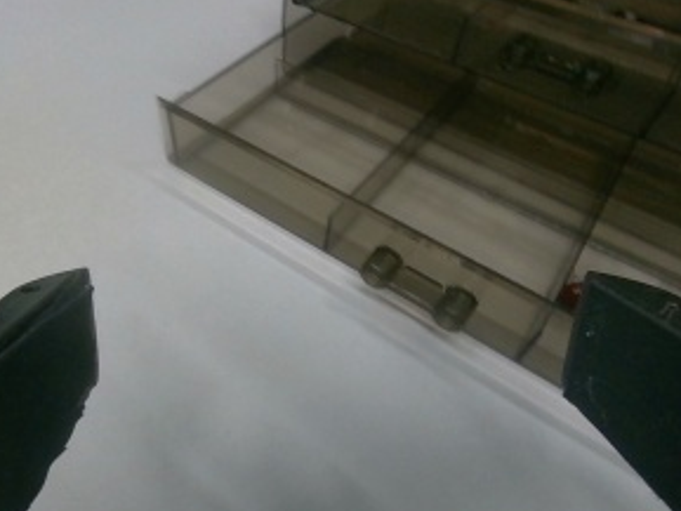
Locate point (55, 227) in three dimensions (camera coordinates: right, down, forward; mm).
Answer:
(-103, -10, 174)

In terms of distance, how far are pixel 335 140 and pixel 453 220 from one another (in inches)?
2.47

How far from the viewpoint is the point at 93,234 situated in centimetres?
17.5

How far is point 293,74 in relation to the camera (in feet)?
0.812

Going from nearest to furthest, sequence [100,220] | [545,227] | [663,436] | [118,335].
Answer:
[663,436], [118,335], [100,220], [545,227]

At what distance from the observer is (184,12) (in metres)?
0.288

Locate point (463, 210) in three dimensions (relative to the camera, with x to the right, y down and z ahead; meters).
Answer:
(0.047, -0.017, 0.206)

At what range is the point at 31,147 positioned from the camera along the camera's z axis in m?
0.200

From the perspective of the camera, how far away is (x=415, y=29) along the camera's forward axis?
0.207m

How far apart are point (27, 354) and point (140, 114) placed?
0.605ft

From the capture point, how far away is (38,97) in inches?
8.71

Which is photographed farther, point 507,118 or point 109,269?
point 507,118

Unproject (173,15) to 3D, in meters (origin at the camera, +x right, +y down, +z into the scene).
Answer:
(-0.096, -0.137, 0.284)

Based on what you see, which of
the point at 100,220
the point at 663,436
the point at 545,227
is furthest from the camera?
the point at 545,227

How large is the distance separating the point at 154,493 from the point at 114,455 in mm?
15

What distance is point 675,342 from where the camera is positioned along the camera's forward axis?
0.241ft

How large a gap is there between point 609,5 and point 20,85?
0.240m

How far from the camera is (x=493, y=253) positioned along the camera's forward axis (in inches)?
7.62

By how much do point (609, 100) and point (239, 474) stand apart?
0.552ft

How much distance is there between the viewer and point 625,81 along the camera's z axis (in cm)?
17.9

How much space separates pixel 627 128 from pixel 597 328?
129 mm

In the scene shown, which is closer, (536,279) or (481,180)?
(536,279)

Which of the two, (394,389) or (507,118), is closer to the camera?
(394,389)
